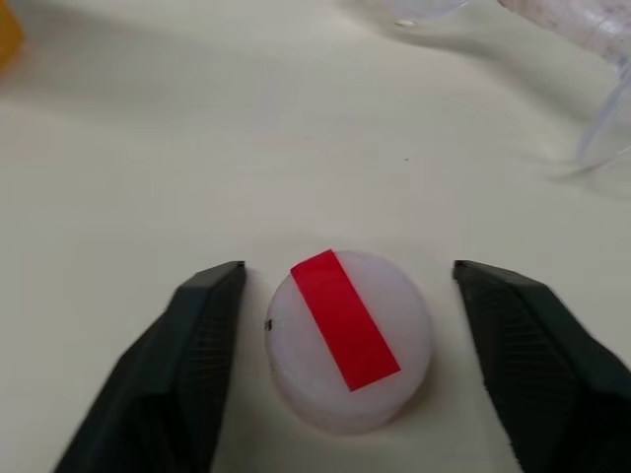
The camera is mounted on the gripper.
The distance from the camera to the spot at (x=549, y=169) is 5.3 inches.
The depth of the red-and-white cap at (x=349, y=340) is 3.2 inches.
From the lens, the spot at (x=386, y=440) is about 3.4 inches away.
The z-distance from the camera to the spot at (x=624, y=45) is 4.6 inches.
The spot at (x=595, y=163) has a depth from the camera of 5.4 inches.
